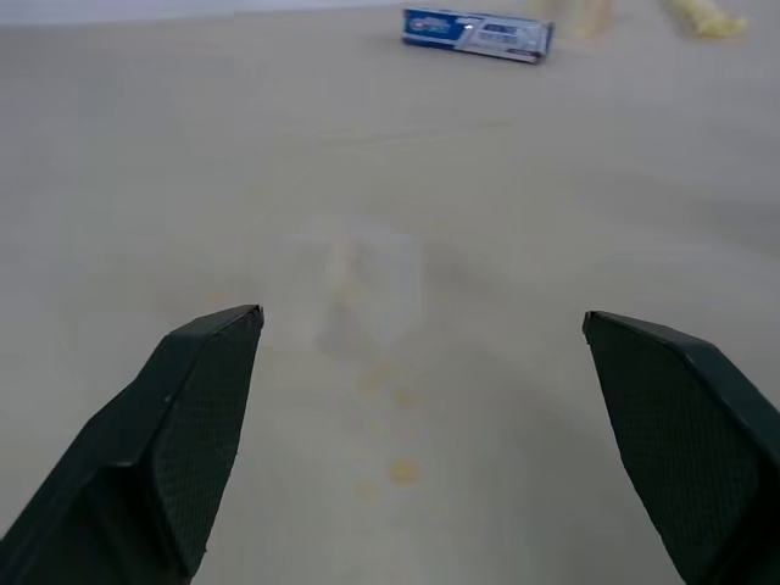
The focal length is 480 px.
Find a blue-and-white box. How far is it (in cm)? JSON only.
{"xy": [478, 33], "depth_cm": 41.9}
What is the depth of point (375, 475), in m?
0.12
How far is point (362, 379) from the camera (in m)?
0.15
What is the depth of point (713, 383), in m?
0.07
